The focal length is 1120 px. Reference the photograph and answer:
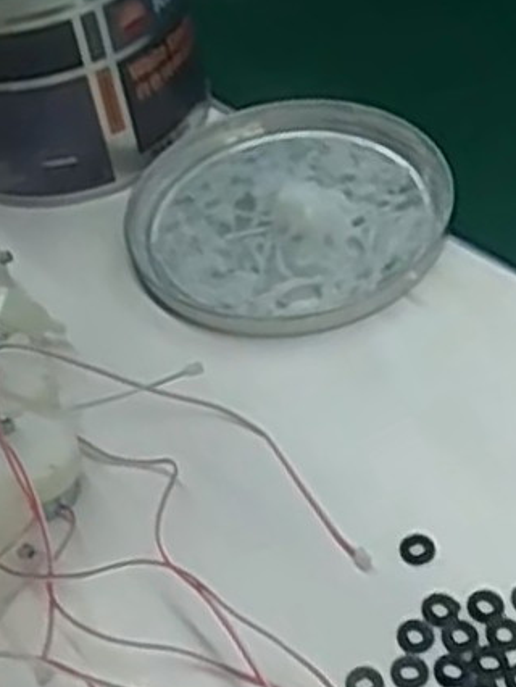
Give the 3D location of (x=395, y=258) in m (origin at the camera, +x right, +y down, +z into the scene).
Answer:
(0.053, -0.033, 0.431)

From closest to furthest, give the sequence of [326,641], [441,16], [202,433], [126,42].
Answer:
1. [326,641]
2. [202,433]
3. [126,42]
4. [441,16]

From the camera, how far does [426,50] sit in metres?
0.874

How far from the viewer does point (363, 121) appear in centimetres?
48.3

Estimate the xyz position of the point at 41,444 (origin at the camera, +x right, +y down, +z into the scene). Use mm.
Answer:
(-70, 32, 360)

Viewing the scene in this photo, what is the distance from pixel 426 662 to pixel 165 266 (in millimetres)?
198

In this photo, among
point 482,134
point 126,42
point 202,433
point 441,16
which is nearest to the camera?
point 202,433

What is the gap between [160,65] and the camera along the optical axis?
1.500 feet

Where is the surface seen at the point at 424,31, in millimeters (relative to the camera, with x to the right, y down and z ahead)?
(129, -242, 867)

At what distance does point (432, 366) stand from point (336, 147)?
13.2 centimetres

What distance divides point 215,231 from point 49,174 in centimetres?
7.7

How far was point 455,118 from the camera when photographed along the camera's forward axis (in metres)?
0.943

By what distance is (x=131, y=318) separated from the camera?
1.394 ft

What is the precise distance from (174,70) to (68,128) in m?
0.052

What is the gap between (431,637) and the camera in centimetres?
32.2

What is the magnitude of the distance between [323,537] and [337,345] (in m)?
0.083

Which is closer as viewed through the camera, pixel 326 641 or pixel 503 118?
pixel 326 641

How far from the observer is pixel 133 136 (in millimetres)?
468

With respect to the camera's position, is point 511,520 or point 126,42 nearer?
point 511,520

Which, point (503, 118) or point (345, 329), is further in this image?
point (503, 118)

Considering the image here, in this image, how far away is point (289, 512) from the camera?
0.357m

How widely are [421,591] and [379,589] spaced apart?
0.012 m

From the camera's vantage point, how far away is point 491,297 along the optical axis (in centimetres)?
41.0
